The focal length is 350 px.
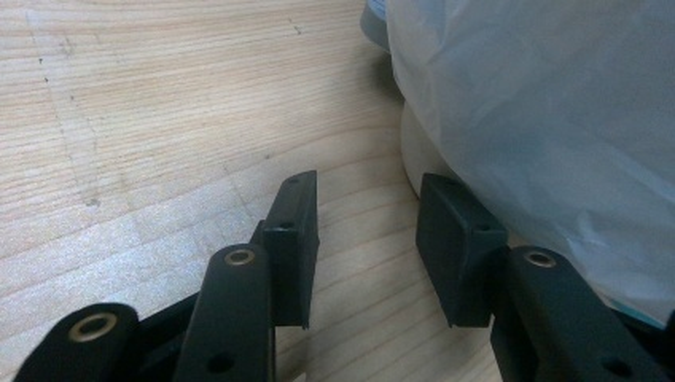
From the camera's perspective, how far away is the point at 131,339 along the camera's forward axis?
0.054m

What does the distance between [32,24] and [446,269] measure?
6.73 inches

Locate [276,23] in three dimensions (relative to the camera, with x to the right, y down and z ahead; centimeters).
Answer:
(-2.8, -7.7, 15.8)

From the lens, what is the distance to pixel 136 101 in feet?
0.406

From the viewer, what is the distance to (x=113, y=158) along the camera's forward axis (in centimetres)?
11.2

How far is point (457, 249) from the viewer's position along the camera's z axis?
0.249ft

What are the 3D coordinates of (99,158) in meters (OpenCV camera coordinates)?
(-0.077, -0.011, 0.111)

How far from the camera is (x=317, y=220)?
112 millimetres

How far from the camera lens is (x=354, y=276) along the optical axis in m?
0.109

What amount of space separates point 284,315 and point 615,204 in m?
0.074

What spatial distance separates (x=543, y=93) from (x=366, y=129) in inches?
2.90

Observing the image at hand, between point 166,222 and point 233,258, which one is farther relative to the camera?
point 166,222

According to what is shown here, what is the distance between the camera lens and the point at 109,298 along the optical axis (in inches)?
3.64

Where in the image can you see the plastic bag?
(550, 120)

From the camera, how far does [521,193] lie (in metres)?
0.075

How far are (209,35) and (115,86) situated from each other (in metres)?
0.044

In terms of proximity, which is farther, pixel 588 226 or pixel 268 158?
pixel 268 158

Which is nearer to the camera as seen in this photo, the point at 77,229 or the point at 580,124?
the point at 580,124
